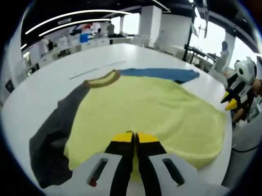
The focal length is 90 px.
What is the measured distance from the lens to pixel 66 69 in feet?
1.143

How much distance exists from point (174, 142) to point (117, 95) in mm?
169

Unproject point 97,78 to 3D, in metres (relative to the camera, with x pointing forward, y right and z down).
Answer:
(0.274, -0.122, -0.059)

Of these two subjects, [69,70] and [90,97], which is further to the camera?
[69,70]

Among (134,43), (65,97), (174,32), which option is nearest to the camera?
(65,97)

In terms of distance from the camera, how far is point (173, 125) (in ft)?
0.527

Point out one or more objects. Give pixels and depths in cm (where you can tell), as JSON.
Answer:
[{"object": "grey sleeve", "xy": [53, 134]}, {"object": "thin pale strip", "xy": [98, 68], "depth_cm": 34.7}, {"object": "yellow long-sleeved garment", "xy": [151, 106], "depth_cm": 19.7}, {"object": "white table", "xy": [36, 93]}]

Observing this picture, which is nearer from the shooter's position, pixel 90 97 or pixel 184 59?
pixel 90 97

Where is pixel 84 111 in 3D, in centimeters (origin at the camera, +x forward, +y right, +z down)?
(16.8, -10.9, 3.5)

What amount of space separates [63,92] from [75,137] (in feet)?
0.568

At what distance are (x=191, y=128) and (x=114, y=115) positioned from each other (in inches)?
6.73

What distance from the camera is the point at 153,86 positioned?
0.843 feet

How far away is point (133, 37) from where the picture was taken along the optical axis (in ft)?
6.898

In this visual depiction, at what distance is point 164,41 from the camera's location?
3936 millimetres

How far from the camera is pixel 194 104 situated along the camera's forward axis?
0.690 feet

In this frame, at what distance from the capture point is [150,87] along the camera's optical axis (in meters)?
0.254

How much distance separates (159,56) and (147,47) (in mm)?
3195

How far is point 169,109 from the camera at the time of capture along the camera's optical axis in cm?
19.4
